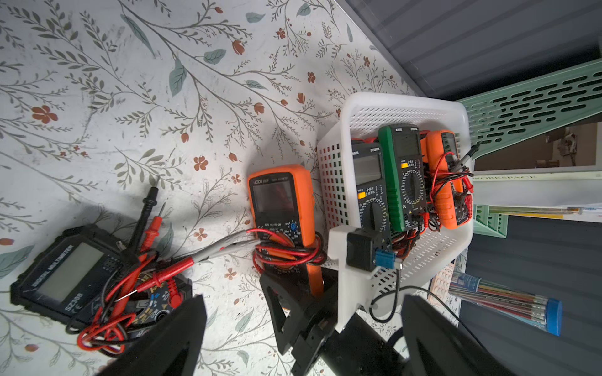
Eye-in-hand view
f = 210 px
Relative to where the gripper currently aims, the smooth white plastic basket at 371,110 lies 0.092 meters to the right and 0.048 meters up.
To center on the matt orange plastic multimeter at 281,188, the arm must translate left.
The forward offset of the smooth white plastic basket from the gripper's fingertips along the gripper's pointing direction is 0.227 meters.
Relative to the end effector, the black multimeter at 57,289 falls on the left.
The distance from the camera to the black multimeter at 57,289 is 0.172 meters.
Looking down the gripper's axis, the fingertips are behind the matt orange plastic multimeter at 281,188 by 0.143 meters.
